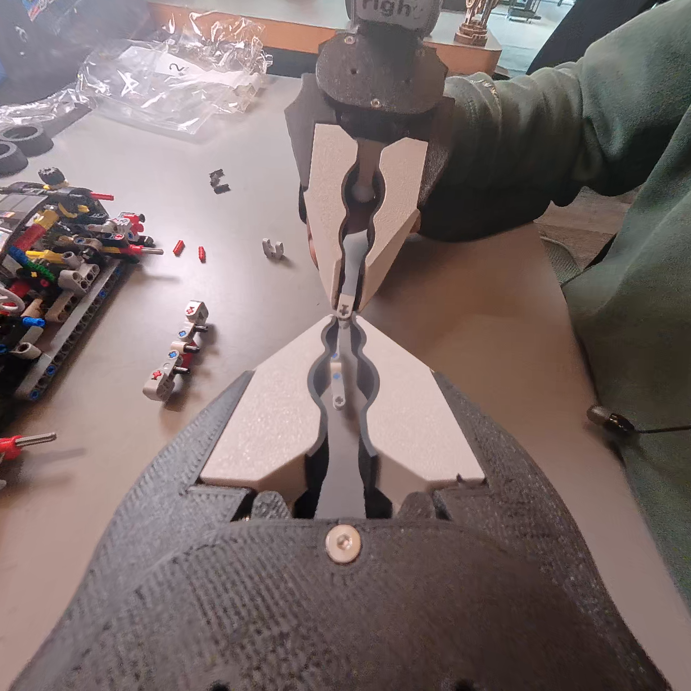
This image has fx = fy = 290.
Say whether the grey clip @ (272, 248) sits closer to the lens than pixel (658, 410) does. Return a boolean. False
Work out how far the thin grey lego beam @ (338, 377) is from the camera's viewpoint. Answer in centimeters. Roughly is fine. Seen from the camera, the thin grey lego beam @ (338, 377) lies at a depth of 19cm.
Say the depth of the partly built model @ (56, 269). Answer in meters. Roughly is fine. Looking through the camera, the partly built model @ (56, 269) is about 0.21m away.
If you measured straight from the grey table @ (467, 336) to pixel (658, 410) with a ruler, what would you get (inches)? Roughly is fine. The estimated distance from pixel (658, 410) to the grey table @ (467, 336) is 4in.
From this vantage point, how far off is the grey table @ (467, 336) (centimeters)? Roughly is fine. In this image, the depth of the grey table @ (467, 336) is roughly 23cm.
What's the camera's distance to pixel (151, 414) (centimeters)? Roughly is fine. Measured from the camera, pixel (151, 414) is 18cm away.
